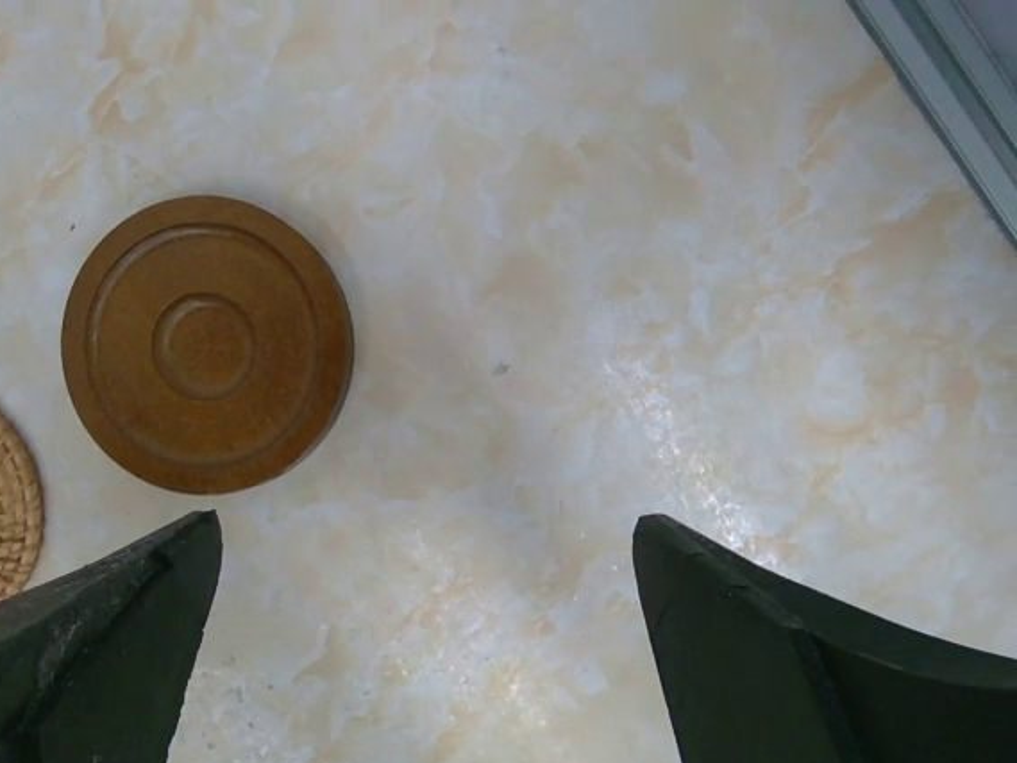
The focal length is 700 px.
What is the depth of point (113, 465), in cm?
27.2
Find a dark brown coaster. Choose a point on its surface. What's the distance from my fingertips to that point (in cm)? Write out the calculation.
Where the fingertips would meet: at (427, 529), depth ≈ 14.9 cm
Dark brown coaster: at (208, 343), depth ≈ 25.9 cm
Forward = object depth - fingertip depth = 25.9 - 14.9 = 11.0 cm
Right of the fingertips ≈ -8.4 cm
Down from the fingertips ≈ -5.4 cm
Distance = sqrt(forward^2 + right^2 + down^2) = sqrt(11.0^2 + (-8.4)^2 + (-5.4)^2) = 14.9 cm
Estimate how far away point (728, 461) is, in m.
0.253
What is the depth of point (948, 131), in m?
0.239
